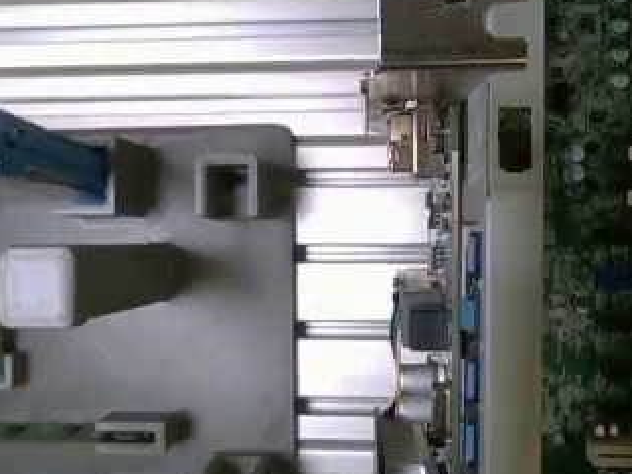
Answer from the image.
Give the depth of the surface at x=290, y=359 relative to the camera.
415 mm
Say the depth of the surface at x=112, y=57.
435 mm
Depth to the surface at x=104, y=161, please.
386 mm
Can you tell how far the surface at x=286, y=92 is from the camera?
422 mm
Where along the depth axis is the surface at x=98, y=175, counting from the camera?
380 mm
Please report the distance between the lens and the surface at x=268, y=274.
416 mm
